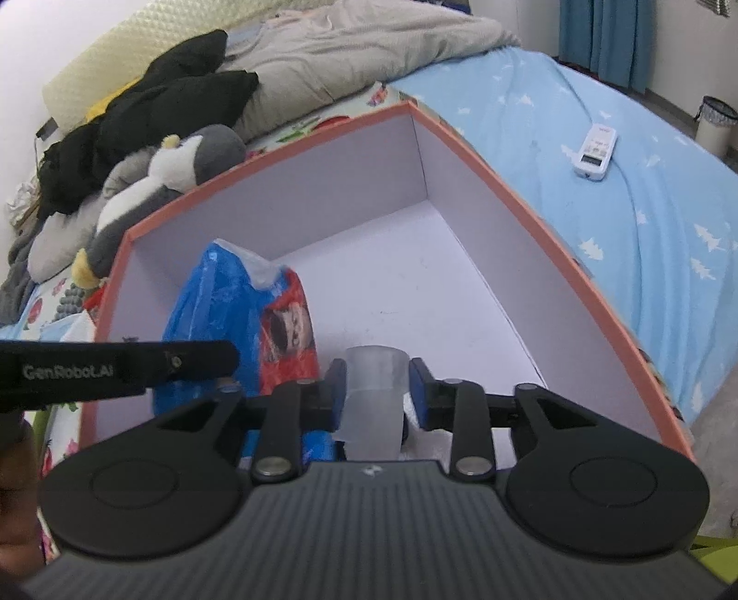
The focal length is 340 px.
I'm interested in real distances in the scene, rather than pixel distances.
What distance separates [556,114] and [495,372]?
16.20 inches

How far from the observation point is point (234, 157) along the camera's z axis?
433 millimetres

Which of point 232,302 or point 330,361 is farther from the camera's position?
point 330,361

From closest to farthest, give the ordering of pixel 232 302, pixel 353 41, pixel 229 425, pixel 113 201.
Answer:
pixel 229 425, pixel 232 302, pixel 113 201, pixel 353 41

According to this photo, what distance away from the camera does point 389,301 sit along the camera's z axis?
29.3 centimetres

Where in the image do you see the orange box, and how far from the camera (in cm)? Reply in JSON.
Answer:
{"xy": [478, 207], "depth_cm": 22.9}

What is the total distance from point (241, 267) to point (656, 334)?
1.019 ft

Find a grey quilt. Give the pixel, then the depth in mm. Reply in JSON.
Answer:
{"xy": [346, 60], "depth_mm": 561}

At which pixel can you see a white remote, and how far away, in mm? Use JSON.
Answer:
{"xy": [595, 153], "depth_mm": 337}

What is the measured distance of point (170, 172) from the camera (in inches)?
15.40

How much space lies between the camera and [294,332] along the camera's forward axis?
0.620 feet

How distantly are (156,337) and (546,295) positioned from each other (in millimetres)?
323

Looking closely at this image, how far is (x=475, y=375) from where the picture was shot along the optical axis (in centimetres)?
23.5

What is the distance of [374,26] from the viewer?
2.251 ft

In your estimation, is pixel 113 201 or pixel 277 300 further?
pixel 113 201

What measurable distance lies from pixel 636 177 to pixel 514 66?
387mm

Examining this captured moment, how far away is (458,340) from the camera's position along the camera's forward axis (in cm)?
25.5

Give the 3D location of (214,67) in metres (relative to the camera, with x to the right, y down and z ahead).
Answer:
(-0.426, -0.577, 0.698)

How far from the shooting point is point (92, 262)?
320 millimetres

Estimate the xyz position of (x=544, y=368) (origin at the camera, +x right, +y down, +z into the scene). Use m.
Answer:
(0.115, 0.056, 0.208)
